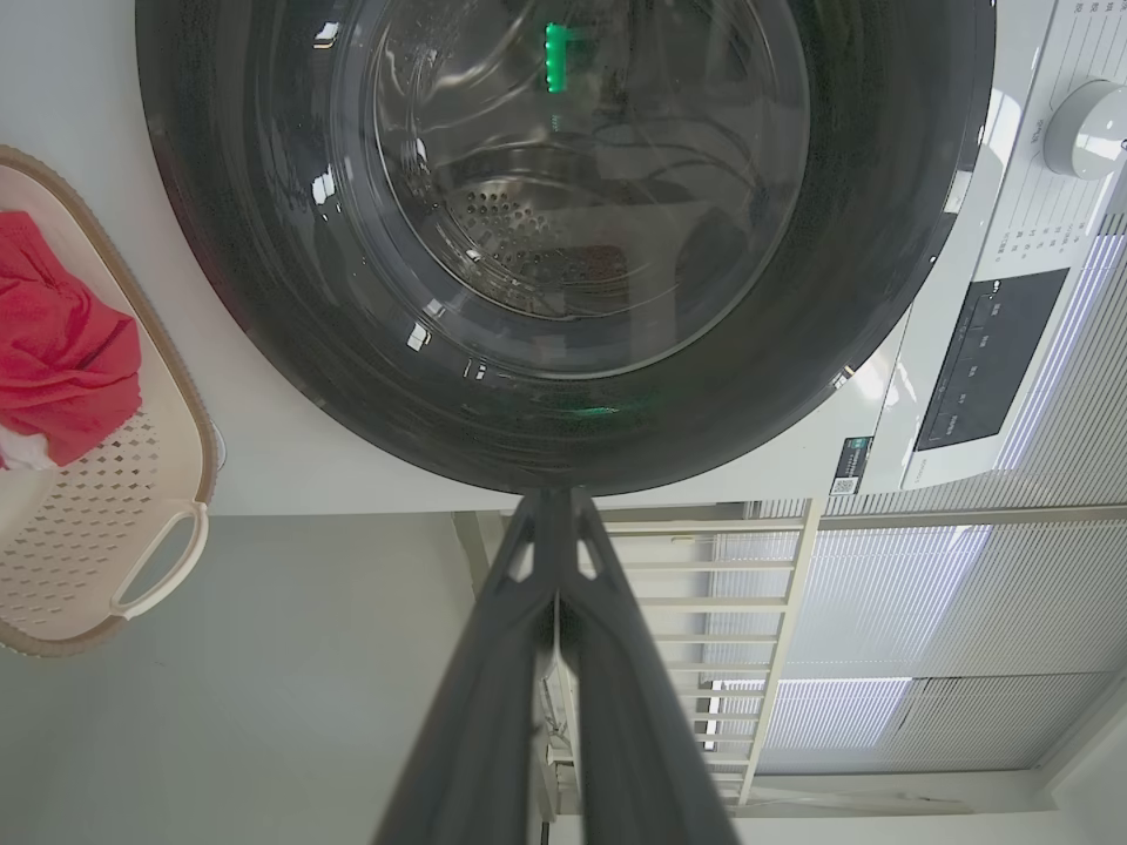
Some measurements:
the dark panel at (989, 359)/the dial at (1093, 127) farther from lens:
the dark panel
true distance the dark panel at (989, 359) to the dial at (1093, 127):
16 centimetres
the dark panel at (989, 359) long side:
14 centimetres
